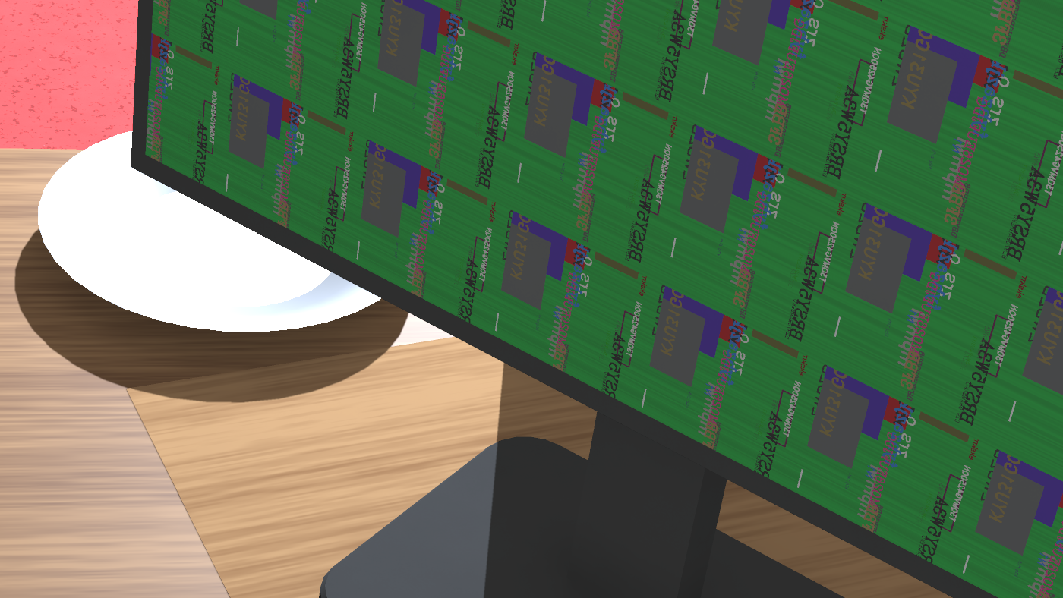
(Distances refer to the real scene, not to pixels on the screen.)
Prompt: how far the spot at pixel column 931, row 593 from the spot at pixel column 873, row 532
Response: ~18.0cm

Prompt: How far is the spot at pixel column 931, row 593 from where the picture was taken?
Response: Close to 116.4cm.

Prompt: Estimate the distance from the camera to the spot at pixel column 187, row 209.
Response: That's 133.9cm.

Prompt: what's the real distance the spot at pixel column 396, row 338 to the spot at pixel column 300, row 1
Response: Roughly 26.3cm in a straight line.

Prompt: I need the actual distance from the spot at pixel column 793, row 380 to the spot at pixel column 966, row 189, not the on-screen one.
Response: About 12.2cm.

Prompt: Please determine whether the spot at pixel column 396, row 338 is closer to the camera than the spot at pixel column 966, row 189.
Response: no

